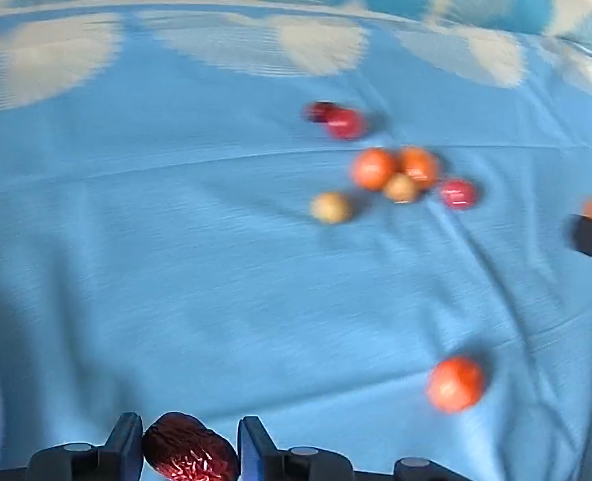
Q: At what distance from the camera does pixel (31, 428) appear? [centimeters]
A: Approximately 24.2 centimeters
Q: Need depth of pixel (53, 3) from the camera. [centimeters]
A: Approximately 47.3 centimeters
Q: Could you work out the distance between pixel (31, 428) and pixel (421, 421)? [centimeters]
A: Approximately 24.2 centimeters
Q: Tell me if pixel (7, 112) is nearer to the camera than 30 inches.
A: Yep
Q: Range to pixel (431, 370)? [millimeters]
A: Approximately 339 millimeters
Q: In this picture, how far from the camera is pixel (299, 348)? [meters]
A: Approximately 0.327 meters
